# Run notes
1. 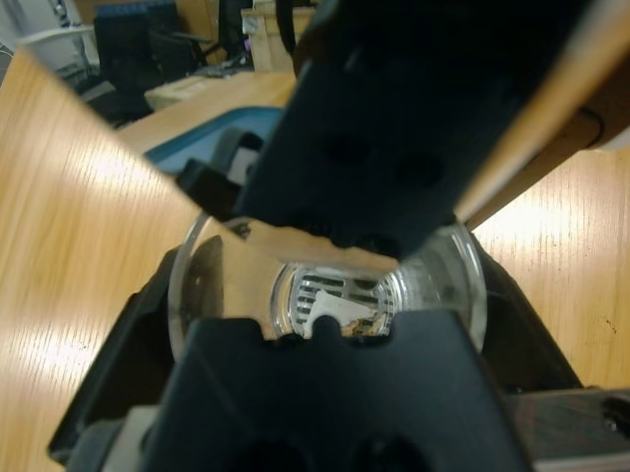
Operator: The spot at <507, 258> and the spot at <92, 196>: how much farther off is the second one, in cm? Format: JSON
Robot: {"result_cm": 6.8}
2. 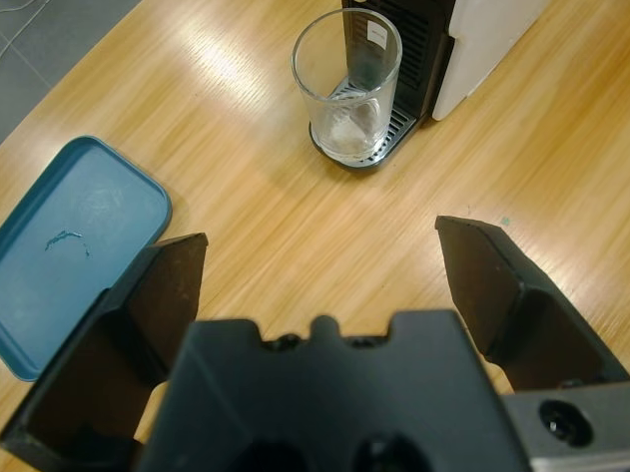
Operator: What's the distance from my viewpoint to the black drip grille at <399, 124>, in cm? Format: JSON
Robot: {"result_cm": 27.4}
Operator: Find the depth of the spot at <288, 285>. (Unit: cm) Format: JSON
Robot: {"result_cm": 27.7}
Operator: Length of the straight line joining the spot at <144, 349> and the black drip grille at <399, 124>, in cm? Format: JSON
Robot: {"result_cm": 26.5}
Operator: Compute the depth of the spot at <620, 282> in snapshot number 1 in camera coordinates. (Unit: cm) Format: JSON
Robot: {"result_cm": 14.7}
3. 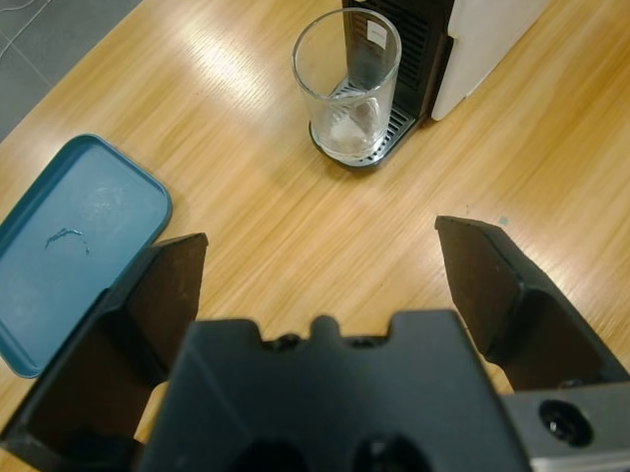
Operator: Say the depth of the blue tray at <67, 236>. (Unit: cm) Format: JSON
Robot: {"result_cm": 32.9}
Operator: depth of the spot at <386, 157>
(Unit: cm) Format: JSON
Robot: {"result_cm": 27.4}
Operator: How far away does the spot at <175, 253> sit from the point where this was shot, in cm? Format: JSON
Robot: {"result_cm": 10.0}
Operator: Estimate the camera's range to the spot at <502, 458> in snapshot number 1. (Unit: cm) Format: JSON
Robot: {"result_cm": 3.5}
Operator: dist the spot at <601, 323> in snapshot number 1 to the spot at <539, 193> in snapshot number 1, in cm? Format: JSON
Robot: {"result_cm": 7.6}
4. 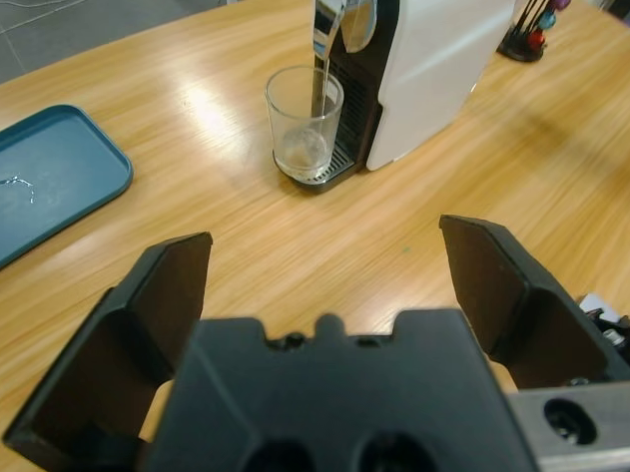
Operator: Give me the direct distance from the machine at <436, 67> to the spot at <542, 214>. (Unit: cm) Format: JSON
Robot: {"result_cm": 23.8}
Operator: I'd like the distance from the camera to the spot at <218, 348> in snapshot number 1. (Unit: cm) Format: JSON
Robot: {"result_cm": 5.1}
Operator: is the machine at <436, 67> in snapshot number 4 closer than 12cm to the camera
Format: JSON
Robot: {"result": false}
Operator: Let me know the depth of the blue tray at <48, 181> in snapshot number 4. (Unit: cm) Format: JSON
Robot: {"result_cm": 33.9}
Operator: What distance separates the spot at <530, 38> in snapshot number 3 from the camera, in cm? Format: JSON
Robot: {"result_cm": 30.4}
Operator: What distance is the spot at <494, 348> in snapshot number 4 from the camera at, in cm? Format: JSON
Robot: {"result_cm": 8.2}
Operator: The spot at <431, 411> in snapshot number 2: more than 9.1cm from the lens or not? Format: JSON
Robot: {"result": false}
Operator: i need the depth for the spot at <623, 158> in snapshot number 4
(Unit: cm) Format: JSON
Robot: {"result_cm": 44.2}
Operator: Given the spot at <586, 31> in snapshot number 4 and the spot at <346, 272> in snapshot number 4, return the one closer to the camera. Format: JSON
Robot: {"result": "spot at <346, 272> in snapshot number 4"}
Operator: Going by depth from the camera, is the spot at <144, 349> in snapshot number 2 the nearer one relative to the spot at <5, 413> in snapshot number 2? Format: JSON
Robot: {"result": true}
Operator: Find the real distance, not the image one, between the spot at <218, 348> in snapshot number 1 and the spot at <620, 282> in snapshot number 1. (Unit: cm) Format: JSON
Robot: {"result_cm": 20.2}
